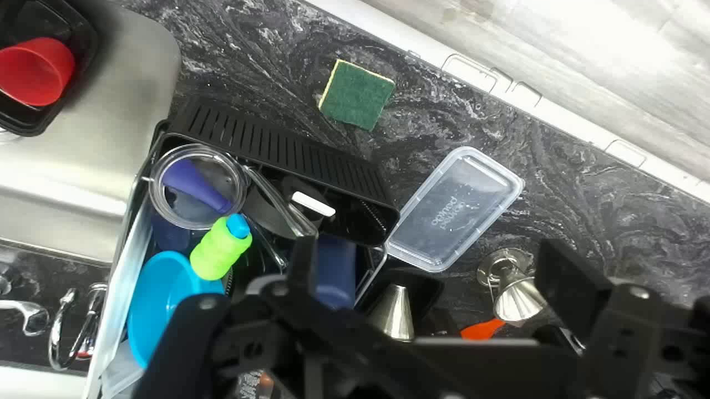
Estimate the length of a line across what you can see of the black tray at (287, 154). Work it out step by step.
Real size ≈ 25.1 cm
Edge pixels: (169, 127), (398, 217)
Apparent size = √((398 - 169)² + (217 - 127)²) = 246 px
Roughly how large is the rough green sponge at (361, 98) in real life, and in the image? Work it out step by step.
Real size ≈ 7.9 cm
Edge pixels: (327, 84), (383, 107)
Apparent size = √((383 - 327)² + (107 - 84)²) = 61 px
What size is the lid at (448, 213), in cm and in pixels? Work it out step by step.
Real size ≈ 22.1 cm
Edge pixels: (405, 261), (495, 161)
Apparent size = √((495 - 405)² + (261 - 161)²) = 135 px
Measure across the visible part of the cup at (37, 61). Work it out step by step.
Real size ≈ 9.1 cm
Edge pixels: (37, 37), (37, 106)
Apparent size = 106 - 37 = 69 px
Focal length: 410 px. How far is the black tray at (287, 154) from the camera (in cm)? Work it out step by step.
Distance = focal length · real size / apparent size = 410 · 25.1 / 246 = 41.8 cm
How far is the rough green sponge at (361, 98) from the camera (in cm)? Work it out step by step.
Distance = focal length · real size / apparent size = 410 · 7.9 / 61 = 53.1 cm
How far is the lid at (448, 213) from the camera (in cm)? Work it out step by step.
Distance = focal length · real size / apparent size = 410 · 22.1 / 135 = 67.1 cm
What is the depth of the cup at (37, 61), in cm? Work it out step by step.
Distance = focal length · real size / apparent size = 410 · 9.1 / 69 = 54.1 cm
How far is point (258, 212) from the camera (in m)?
0.377
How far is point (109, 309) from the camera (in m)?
0.376
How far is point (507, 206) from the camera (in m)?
0.681
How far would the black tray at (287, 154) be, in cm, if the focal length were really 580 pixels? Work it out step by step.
Distance = focal length · real size / apparent size = 580 · 25.1 / 246 = 59.2 cm
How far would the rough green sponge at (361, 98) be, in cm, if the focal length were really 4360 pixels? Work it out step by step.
Distance = focal length · real size / apparent size = 4360 · 7.9 / 61 = 564.7 cm
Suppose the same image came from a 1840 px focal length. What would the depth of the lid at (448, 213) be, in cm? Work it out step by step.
Distance = focal length · real size / apparent size = 1840 · 22.1 / 135 = 301.2 cm
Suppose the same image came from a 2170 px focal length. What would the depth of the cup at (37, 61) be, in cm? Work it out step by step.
Distance = focal length · real size / apparent size = 2170 · 9.1 / 69 = 286.2 cm
